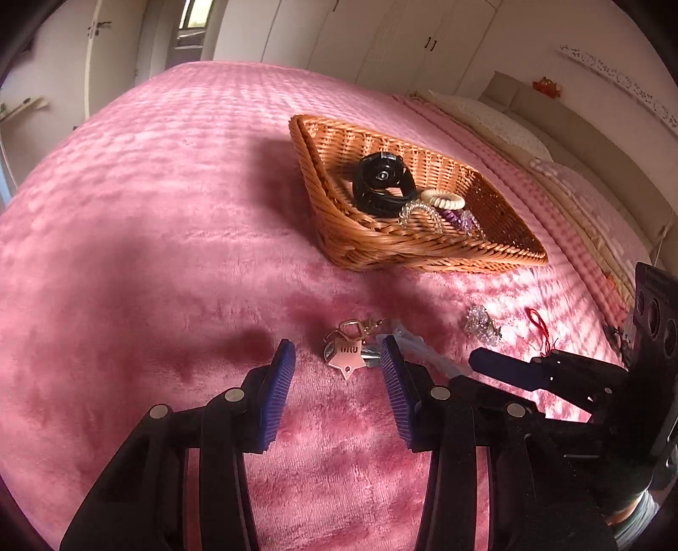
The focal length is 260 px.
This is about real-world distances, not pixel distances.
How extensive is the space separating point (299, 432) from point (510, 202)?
0.717 m

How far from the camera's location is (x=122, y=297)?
11.6cm

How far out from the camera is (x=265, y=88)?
0.497 m

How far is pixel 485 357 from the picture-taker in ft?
0.487

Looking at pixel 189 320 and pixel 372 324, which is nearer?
pixel 189 320

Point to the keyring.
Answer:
[348,349]

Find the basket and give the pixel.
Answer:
[360,246]

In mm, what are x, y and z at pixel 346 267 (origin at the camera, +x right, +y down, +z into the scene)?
(6, -9, 188)

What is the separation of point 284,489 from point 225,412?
0.060 m

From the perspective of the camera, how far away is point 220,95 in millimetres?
389

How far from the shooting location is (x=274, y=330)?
5.61 inches

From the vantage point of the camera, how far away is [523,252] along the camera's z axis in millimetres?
201

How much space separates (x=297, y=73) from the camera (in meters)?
0.824

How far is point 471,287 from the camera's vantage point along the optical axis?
0.237 meters

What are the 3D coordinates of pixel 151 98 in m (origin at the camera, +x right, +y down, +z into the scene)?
(-0.381, -0.368, 0.325)

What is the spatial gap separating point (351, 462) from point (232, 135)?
354 millimetres

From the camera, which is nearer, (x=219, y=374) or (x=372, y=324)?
(x=219, y=374)

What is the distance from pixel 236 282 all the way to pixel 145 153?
8.48 inches

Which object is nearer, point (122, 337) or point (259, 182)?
point (122, 337)
